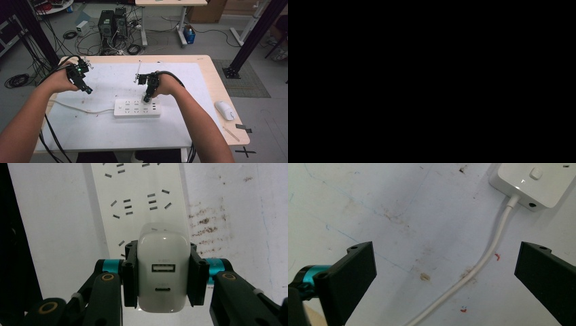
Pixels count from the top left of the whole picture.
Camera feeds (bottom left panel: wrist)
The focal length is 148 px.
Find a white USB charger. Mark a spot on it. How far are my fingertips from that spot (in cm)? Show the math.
Where the fingertips would meet: pixel (155, 255), depth ≈ 11.2 cm
White USB charger: pixel (163, 272), depth ≈ 8.8 cm
Forward = object depth - fingertip depth = 8.8 - 11.2 = -2.4 cm
Right of the fingertips ≈ 0.3 cm
Down from the fingertips ≈ 0.8 cm
Straight-line distance = √(forward² + right² + down²) = √((-2.4)² + 0.3² + 0.8²) = 2.5 cm
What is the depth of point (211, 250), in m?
0.168
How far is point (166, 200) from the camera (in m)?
0.143
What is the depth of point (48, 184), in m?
0.194
